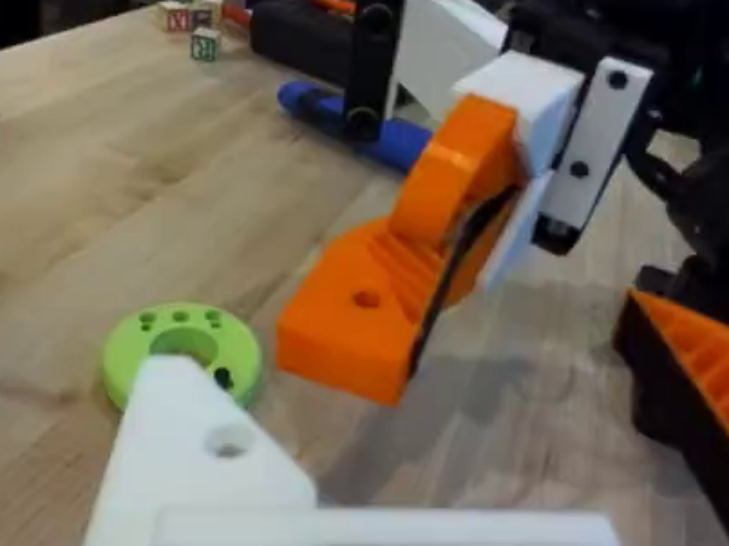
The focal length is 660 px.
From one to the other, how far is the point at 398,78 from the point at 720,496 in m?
0.298

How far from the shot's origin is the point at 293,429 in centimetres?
36.3

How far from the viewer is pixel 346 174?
626 millimetres

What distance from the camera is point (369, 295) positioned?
199 mm

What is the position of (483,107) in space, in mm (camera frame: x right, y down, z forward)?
(41, -57, 230)

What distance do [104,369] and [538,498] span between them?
244 mm

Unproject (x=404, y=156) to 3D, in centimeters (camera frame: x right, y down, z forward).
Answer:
(3.7, -11.0, 62.8)

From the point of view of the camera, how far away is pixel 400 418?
38.6 cm

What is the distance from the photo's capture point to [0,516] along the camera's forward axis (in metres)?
0.286

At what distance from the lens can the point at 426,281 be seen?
0.674 ft

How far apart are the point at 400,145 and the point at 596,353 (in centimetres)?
26.5

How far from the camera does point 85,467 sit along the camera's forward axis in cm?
31.6

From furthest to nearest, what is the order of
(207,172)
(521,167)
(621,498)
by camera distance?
1. (207,172)
2. (621,498)
3. (521,167)

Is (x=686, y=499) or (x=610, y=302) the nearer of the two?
(x=686, y=499)

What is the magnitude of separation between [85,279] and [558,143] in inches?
12.28

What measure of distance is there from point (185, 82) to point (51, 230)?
333 mm

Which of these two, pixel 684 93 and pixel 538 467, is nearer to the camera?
pixel 684 93

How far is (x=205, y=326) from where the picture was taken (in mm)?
386

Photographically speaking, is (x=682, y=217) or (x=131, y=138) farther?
(x=131, y=138)

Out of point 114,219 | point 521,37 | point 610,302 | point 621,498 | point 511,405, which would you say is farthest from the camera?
point 610,302

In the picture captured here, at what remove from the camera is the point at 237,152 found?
0.621 metres

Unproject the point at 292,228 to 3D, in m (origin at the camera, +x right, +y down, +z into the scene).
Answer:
(-0.059, -0.036, 0.530)

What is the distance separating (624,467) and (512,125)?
25.1 cm
